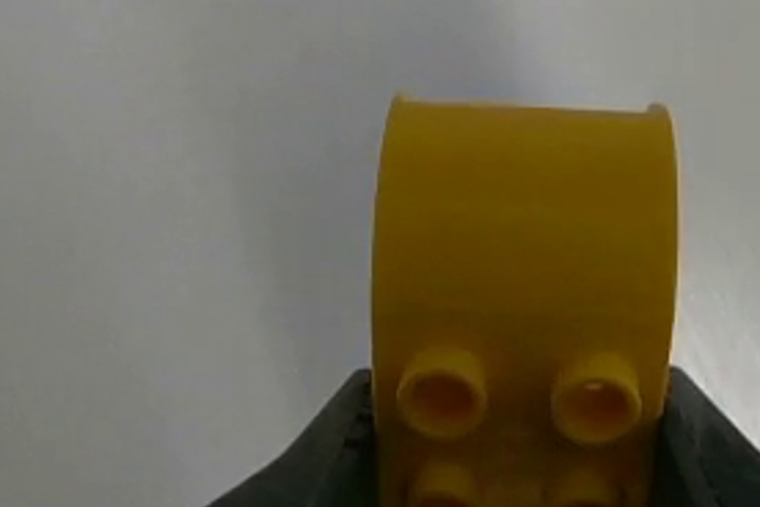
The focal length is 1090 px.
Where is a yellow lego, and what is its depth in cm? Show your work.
Position in the image: (527, 219)
Edge pixels: (373, 333), (667, 343)
Apparent size = sqrt((667 - 373)^2 + (343 - 333)^2) = 294 px
True size ≈ 3.2 cm
Depth = focal length * true size / apparent size = 1090 * 3.2 / 294 = 11.9 cm
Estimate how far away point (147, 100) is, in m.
0.315
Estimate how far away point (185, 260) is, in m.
0.312
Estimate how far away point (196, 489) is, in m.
0.309
